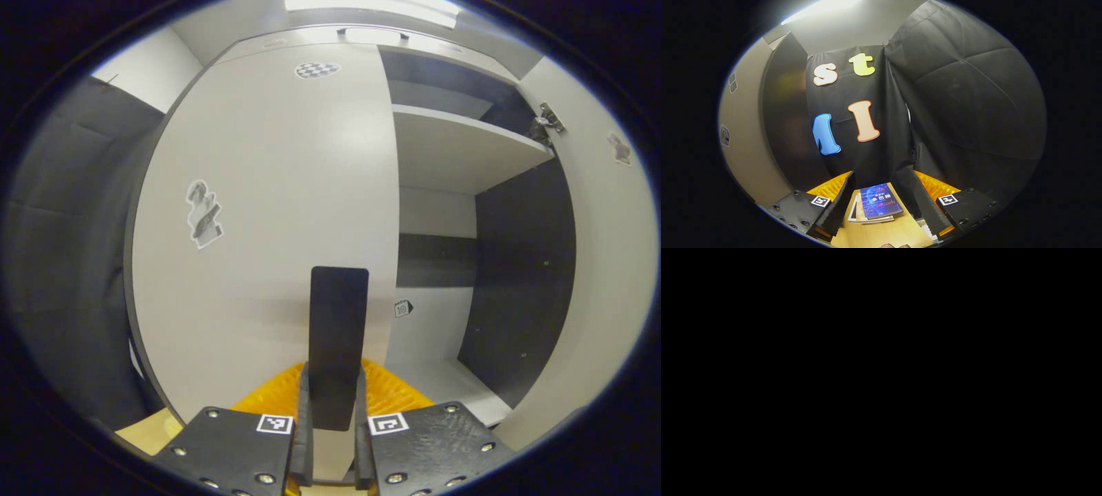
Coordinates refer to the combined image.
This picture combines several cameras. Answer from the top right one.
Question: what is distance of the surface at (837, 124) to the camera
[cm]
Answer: 72.2 cm

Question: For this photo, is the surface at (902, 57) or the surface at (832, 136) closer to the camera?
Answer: the surface at (902, 57)

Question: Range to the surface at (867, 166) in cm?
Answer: 79.5 cm

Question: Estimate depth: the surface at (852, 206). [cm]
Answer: 46.6 cm

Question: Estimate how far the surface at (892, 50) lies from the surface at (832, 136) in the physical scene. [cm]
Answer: 86.5 cm

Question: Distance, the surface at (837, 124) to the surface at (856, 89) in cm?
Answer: 32.1 cm

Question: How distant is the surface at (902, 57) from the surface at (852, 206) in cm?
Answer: 107.5 cm

